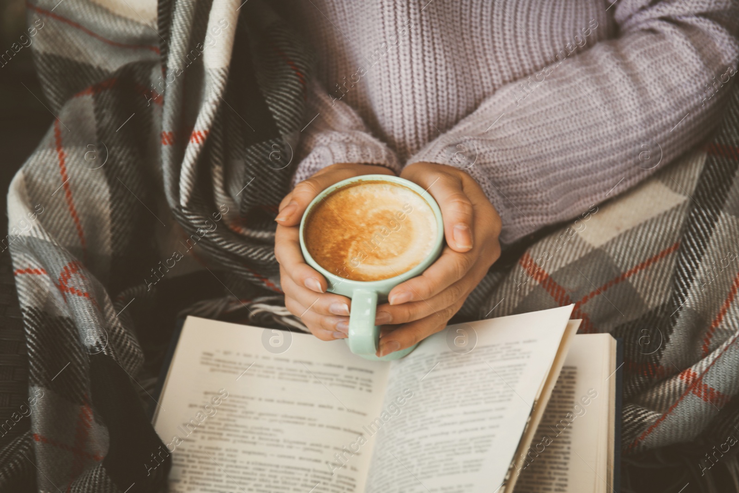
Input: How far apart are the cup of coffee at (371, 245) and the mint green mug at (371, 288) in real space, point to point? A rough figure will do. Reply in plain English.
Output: 4 cm
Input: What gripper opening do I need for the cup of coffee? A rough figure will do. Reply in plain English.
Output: About 9 cm across.
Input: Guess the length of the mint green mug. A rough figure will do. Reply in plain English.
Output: 11 cm.
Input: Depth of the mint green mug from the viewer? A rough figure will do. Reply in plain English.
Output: Roughly 40 cm from the viewpoint.
